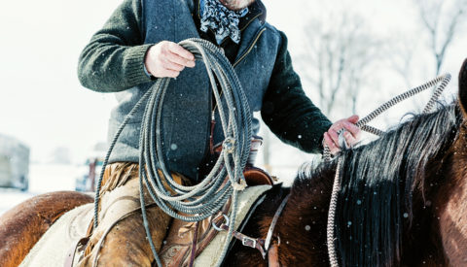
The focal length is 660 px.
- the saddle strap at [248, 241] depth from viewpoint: 227 centimeters
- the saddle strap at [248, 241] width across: 3 centimeters
